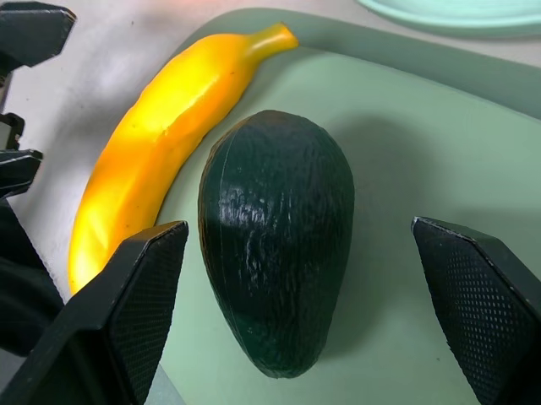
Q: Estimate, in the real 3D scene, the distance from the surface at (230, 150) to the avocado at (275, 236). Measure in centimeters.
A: 3.1
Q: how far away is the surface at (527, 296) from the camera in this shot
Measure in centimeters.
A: 6.0
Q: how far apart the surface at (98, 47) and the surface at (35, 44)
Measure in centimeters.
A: 12.4
